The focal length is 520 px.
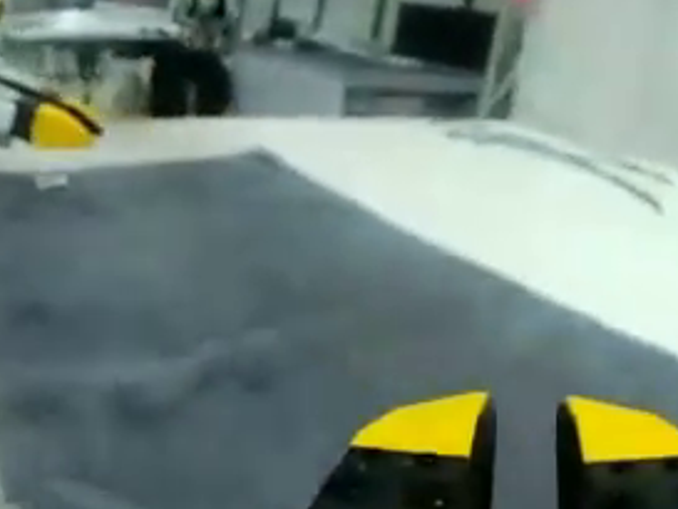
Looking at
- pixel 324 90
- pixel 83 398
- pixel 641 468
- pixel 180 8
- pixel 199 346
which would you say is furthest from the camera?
pixel 324 90

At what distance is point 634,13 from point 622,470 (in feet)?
9.15

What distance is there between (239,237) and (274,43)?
8.766 ft

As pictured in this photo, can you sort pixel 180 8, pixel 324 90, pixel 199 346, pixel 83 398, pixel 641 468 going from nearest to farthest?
pixel 641 468 < pixel 83 398 < pixel 199 346 < pixel 180 8 < pixel 324 90

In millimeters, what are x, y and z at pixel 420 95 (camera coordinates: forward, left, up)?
(2546, -399, 795)

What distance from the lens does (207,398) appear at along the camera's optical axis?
8.76 inches

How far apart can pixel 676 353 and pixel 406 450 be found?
26.7 centimetres

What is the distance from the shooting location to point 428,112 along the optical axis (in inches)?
103.06

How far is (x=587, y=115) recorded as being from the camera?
247.4cm

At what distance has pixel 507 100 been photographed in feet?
9.03

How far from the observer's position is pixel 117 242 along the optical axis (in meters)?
0.35

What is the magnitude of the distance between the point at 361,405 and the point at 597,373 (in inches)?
5.16

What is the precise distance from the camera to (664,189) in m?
0.70

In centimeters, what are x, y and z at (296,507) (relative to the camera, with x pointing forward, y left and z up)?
(17.3, 2.1, -8.9)

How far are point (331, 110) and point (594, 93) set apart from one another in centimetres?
137.2

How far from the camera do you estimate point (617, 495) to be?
71 mm

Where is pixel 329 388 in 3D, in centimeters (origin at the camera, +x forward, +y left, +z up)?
(24.0, 0.7, -6.1)

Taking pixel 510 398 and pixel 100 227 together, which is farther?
pixel 100 227

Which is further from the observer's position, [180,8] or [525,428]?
[180,8]

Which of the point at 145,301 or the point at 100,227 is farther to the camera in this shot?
the point at 100,227

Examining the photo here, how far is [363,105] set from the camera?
2399mm

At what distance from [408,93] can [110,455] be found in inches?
98.87

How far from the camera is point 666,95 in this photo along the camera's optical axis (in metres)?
2.21
